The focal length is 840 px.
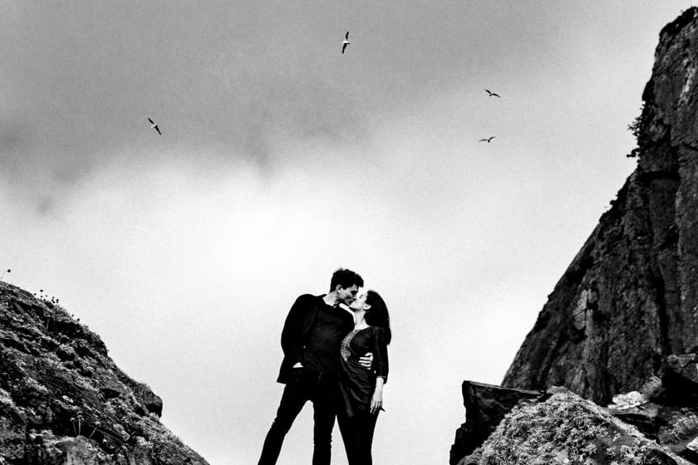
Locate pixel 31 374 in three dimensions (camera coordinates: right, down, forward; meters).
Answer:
(-3.14, 1.38, 8.36)

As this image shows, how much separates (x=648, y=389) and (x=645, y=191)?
15530 millimetres

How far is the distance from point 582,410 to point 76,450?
16.2ft

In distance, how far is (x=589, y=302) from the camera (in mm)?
29596

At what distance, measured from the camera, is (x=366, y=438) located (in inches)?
614

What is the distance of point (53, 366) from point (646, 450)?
229 inches

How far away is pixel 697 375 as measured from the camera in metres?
13.6

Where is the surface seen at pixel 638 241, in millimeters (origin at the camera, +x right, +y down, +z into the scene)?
(9465, 204, 28320)

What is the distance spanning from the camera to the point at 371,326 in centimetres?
1610

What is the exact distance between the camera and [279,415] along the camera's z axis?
612 inches

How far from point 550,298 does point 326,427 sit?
19.3 meters

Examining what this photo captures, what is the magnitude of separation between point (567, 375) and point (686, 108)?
1007 cm

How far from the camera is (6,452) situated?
6829 mm

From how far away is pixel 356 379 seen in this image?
1566cm

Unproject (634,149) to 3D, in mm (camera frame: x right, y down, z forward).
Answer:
(10432, -3110, 31311)

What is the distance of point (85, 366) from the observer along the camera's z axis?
936 centimetres

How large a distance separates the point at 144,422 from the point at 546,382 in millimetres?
23589

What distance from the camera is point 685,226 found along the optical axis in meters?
26.8
